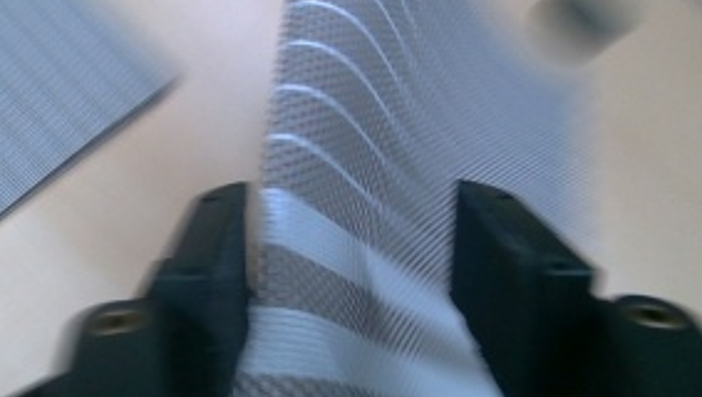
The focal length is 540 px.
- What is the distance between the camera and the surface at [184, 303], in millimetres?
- Roughly 74 millimetres from the viewpoint.
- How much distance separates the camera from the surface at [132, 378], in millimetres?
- That's 59 millimetres.
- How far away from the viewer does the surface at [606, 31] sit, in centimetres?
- Depth: 37.8 centimetres.
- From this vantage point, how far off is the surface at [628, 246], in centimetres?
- Approximately 32.2 centimetres.
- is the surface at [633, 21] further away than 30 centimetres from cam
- Yes
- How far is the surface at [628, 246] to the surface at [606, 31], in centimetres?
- The distance is about 15.3 centimetres.
